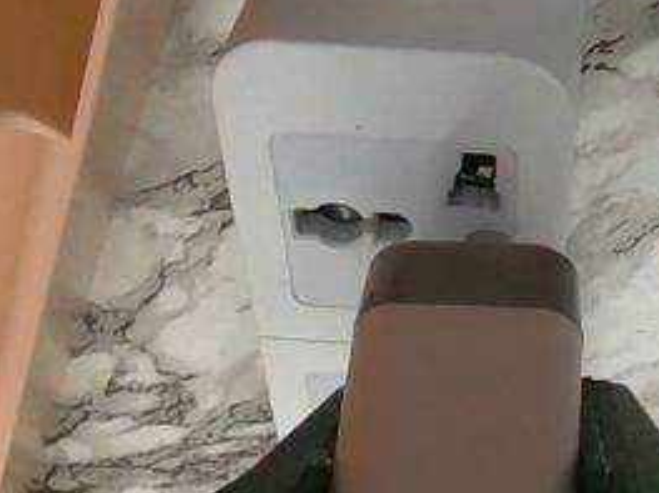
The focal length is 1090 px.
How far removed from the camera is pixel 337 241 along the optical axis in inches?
6.39

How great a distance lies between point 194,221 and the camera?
209mm

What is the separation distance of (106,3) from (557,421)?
68 millimetres

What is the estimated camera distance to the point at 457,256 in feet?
0.430

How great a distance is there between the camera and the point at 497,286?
0.415 feet

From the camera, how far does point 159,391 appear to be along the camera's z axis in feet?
0.811

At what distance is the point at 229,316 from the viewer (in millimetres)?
226

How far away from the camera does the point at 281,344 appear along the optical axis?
180mm

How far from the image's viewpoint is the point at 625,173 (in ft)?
0.589

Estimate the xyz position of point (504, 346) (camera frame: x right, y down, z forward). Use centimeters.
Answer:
(2.0, 1.1, 11.9)

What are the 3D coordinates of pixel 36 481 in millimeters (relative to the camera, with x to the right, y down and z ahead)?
(-70, 58, 283)

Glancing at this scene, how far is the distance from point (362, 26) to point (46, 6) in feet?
0.146

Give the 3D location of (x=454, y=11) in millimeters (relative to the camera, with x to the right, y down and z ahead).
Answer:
(17, -31, 142)

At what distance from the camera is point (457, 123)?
0.143 metres

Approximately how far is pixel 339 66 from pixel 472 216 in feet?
0.096
